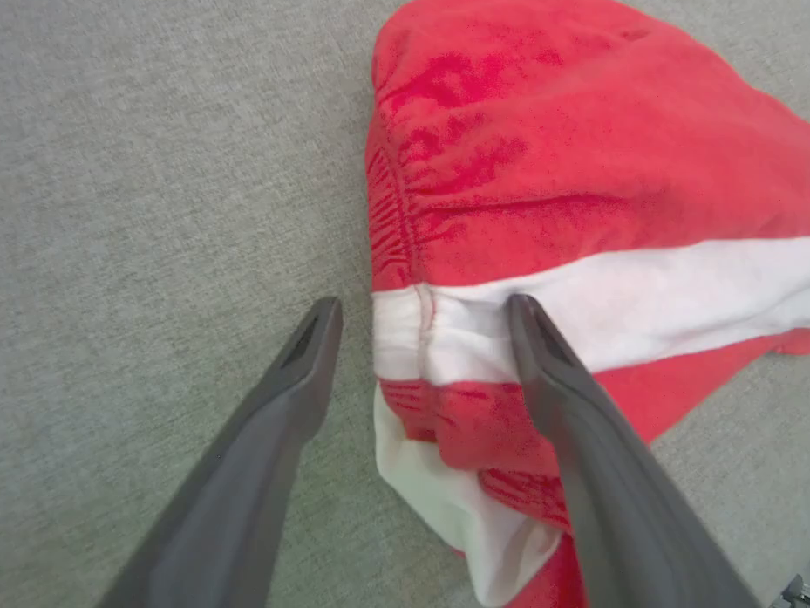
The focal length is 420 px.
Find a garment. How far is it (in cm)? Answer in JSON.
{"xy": [602, 181], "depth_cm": 10.4}
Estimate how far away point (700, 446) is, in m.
0.156
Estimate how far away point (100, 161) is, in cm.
11.8
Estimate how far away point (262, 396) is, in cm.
7.7
